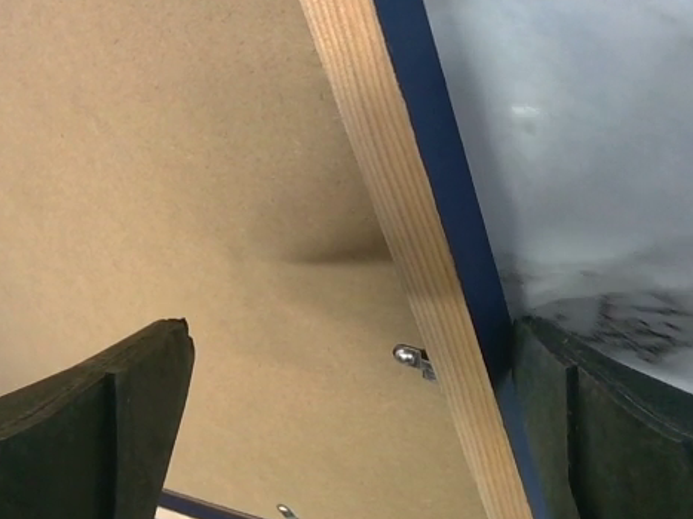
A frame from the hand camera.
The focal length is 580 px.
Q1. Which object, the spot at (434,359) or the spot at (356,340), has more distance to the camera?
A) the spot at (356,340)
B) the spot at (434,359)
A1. A

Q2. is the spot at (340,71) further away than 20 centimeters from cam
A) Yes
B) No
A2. B

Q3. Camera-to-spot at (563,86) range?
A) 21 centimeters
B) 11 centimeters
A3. B

